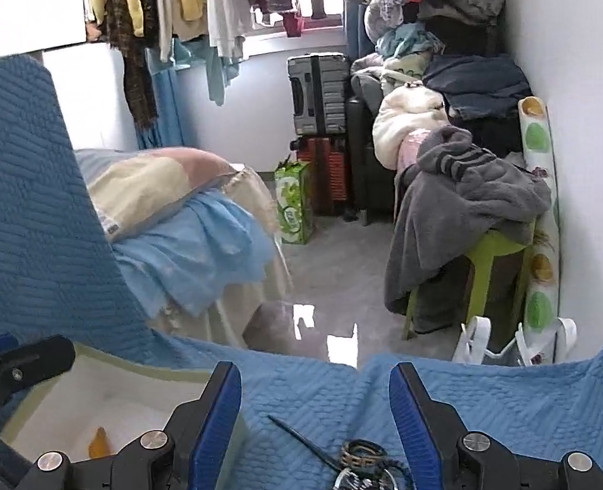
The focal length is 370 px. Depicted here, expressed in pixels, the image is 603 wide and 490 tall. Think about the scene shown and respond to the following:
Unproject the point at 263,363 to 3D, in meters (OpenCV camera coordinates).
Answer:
(-0.055, 0.168, 0.501)

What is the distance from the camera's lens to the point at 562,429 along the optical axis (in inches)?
12.87

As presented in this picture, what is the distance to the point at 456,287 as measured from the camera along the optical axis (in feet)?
3.44

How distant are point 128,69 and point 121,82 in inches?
35.10

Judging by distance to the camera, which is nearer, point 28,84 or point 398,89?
point 28,84

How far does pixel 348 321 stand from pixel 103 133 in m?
2.08

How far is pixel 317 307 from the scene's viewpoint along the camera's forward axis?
1284 mm

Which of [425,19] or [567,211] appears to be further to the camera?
[425,19]

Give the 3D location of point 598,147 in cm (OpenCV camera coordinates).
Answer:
(63.4, -22.8, 57.3)

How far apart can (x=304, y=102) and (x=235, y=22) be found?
549mm

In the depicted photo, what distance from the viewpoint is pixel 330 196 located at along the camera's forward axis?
6.077 ft

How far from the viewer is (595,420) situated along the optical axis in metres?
0.31

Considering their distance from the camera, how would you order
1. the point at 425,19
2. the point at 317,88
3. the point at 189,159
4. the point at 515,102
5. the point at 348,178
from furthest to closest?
the point at 348,178
the point at 317,88
the point at 425,19
the point at 515,102
the point at 189,159

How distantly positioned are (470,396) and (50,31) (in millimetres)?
2593

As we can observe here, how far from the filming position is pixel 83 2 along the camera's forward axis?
1723mm

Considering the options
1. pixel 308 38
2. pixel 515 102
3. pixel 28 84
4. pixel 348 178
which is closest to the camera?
pixel 28 84

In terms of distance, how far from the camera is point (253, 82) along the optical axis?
2.24 m

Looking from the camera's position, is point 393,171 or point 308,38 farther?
point 308,38

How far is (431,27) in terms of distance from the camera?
1.28m

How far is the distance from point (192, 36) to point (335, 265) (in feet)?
3.99

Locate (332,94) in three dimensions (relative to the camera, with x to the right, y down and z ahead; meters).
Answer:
(0.141, -0.703, 1.594)

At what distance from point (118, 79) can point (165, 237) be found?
7.349 ft

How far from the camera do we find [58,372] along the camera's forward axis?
134 mm
